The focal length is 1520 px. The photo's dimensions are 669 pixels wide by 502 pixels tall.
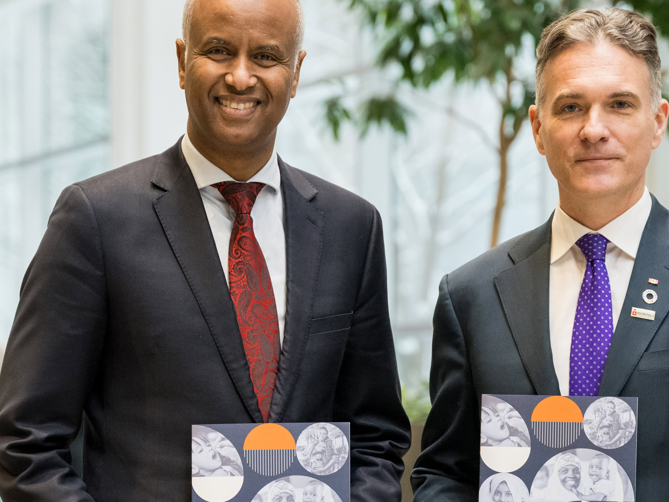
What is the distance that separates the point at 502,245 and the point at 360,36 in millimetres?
6971

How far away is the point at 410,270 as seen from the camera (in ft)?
27.9

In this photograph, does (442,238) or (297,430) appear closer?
(297,430)

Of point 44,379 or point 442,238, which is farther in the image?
point 442,238

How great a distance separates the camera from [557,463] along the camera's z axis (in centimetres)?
177

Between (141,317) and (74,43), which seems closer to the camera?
(141,317)

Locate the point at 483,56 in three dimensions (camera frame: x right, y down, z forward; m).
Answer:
(0.51, -0.67, 5.28)

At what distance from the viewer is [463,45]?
5360 millimetres

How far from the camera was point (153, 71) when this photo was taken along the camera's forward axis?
31.7 feet

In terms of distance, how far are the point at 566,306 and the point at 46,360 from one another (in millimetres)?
648

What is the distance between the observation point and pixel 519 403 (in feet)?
5.87

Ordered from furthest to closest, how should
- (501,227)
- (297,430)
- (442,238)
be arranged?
(442,238) > (501,227) > (297,430)

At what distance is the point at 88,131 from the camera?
39.1 ft

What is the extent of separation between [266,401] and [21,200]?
1160 cm

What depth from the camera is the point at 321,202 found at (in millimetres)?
2014

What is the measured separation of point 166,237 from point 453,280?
383 millimetres

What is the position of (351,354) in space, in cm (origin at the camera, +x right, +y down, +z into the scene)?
(2, 14, 200)

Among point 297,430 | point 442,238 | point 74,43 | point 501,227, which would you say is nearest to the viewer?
point 297,430

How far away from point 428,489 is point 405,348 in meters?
6.56

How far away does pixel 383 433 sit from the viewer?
6.57 feet

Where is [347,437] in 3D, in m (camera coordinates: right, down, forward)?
(0.02, 0.22, 1.82)

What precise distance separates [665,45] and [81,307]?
14.6 ft

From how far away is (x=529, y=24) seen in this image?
5.24 metres
